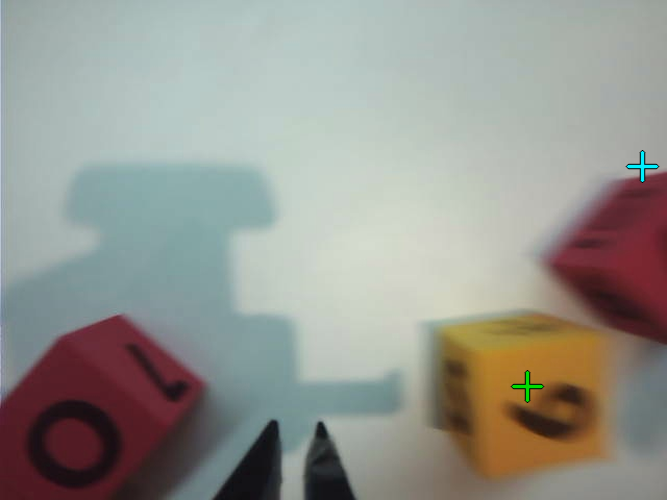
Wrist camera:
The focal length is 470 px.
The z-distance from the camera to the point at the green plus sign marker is 16.8cm.
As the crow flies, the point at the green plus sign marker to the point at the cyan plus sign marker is 11.9cm.
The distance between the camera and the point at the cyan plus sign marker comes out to 21.3cm.
